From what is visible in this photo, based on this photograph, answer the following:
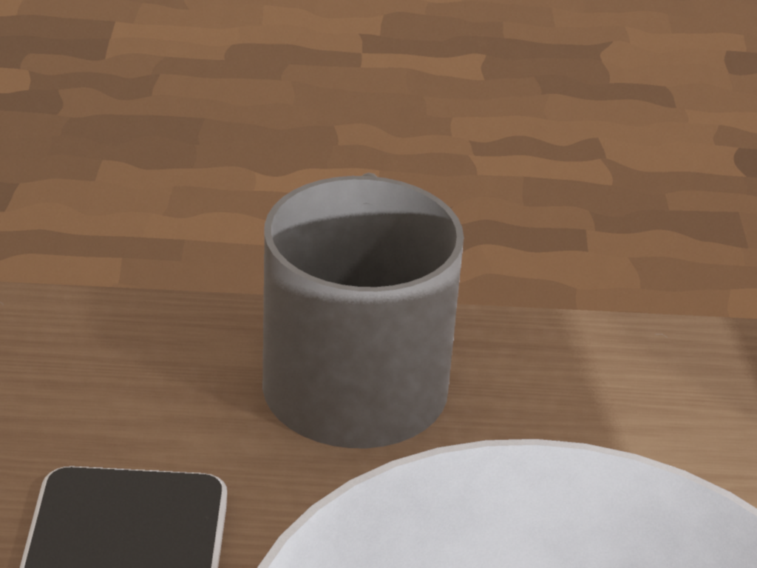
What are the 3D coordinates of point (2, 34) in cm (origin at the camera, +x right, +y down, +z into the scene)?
(-53.2, -35.3, 232.5)

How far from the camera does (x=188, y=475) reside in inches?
27.52

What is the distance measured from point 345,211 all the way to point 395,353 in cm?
8.5

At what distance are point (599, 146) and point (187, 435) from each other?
1.508 m

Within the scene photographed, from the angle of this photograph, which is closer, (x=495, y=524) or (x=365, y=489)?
(x=365, y=489)

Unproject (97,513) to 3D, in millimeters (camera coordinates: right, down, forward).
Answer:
(-116, 95, 679)

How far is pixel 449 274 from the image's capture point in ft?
2.287

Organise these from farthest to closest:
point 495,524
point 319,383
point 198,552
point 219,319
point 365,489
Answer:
1. point 219,319
2. point 319,383
3. point 198,552
4. point 495,524
5. point 365,489

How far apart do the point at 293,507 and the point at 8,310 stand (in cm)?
19.1

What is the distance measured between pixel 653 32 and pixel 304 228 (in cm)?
177.4

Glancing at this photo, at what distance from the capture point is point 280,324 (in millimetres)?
709

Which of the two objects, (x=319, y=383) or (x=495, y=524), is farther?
(x=319, y=383)

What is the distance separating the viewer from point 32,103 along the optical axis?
7.158 ft

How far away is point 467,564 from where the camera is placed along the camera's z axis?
1.962ft

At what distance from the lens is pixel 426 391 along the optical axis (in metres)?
0.727

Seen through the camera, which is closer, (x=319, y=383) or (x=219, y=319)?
(x=319, y=383)

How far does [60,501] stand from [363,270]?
0.599ft

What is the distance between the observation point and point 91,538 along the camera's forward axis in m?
0.667

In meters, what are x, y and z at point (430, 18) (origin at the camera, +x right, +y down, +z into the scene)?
(0.077, -0.393, 2.430)

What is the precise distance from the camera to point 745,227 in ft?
6.677

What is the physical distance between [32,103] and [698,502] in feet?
5.726

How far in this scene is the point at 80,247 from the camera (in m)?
1.931

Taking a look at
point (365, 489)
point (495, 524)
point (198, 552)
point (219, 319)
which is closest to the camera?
point (365, 489)
